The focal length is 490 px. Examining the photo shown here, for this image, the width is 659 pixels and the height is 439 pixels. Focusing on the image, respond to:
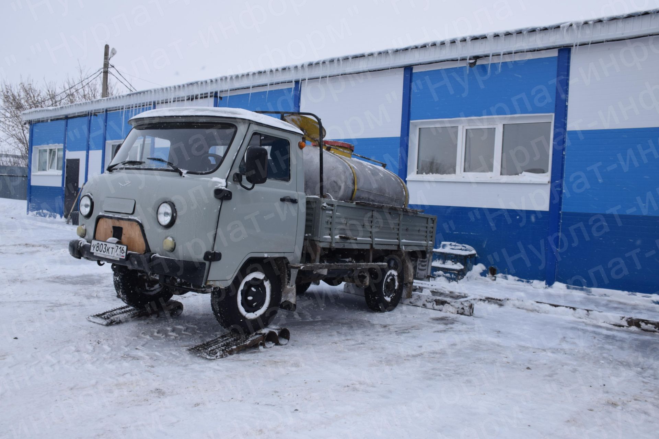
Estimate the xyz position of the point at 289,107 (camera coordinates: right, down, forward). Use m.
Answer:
(-1.03, -2.87, 12.59)

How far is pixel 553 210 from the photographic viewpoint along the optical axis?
8727 mm

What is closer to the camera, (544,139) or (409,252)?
(409,252)

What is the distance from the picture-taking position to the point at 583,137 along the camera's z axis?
28.1 ft

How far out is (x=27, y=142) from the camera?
115 ft

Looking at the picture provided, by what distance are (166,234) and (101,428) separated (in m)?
1.73

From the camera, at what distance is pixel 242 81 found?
13.6m

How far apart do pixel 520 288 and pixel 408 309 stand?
2.88 metres

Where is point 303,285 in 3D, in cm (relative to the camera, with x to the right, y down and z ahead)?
(-38, 97, 721)

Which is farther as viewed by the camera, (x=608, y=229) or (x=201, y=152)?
(x=608, y=229)

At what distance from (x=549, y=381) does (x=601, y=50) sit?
6.76m

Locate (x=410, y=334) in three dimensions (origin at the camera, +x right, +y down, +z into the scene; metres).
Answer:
(0.92, 1.30, 5.54)

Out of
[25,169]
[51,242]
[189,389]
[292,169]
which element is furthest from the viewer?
[25,169]

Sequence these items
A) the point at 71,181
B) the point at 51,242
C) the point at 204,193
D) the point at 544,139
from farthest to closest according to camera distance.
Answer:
the point at 71,181 → the point at 51,242 → the point at 544,139 → the point at 204,193

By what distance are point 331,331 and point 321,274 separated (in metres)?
0.64

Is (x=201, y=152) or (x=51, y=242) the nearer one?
(x=201, y=152)

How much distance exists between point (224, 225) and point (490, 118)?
22.9 ft

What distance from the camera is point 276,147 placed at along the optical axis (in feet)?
16.5

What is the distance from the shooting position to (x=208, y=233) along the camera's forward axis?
4.17m

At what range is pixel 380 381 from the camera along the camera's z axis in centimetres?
390

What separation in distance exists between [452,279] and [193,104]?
32.4 ft

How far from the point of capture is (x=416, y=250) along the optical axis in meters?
7.23

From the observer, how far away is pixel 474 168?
9844mm
